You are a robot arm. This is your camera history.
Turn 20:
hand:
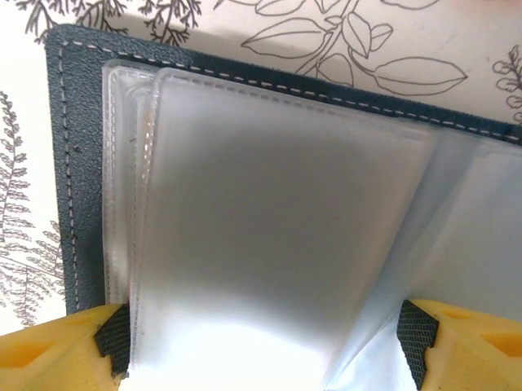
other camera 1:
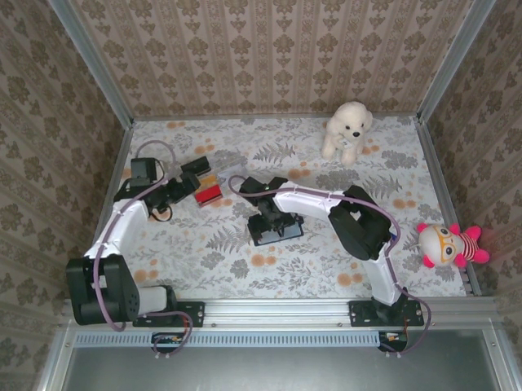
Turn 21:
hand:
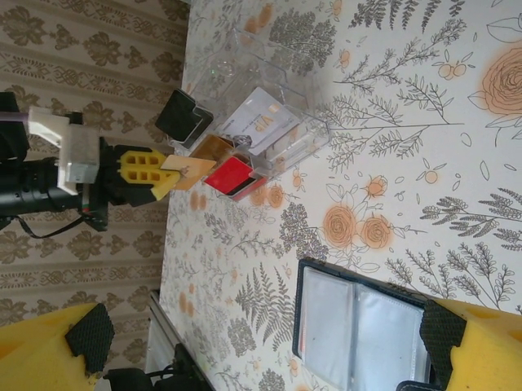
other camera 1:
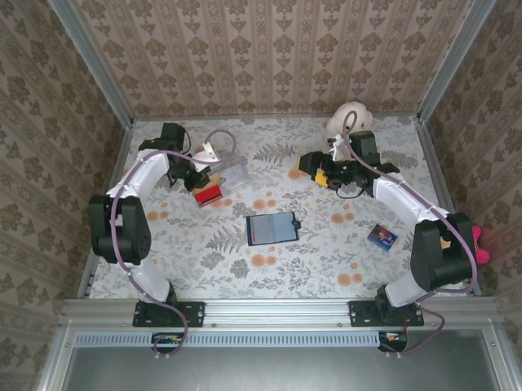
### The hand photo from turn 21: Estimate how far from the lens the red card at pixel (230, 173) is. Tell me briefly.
Depth: 40.9 cm.

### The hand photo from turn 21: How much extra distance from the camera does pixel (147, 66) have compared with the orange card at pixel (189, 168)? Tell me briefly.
By about 33.8 cm.

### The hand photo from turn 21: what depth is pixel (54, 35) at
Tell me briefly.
61.4 cm or so.

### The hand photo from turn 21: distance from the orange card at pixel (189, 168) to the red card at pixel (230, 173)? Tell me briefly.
They're about 5.6 cm apart.

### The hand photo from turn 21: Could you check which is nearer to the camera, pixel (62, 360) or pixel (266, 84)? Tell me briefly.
Pixel (62, 360).

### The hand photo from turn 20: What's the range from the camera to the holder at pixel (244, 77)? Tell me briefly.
The depth is 6.8 cm.

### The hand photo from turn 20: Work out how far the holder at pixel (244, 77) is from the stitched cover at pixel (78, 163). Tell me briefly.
I get 4.6 cm.

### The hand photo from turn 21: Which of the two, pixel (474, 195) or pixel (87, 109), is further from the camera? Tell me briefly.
The farther one is pixel (87, 109).

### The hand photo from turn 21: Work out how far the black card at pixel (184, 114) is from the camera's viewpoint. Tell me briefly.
It's about 39.5 cm away.

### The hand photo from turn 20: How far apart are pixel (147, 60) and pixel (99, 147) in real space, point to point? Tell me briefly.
Close to 2.4 cm.

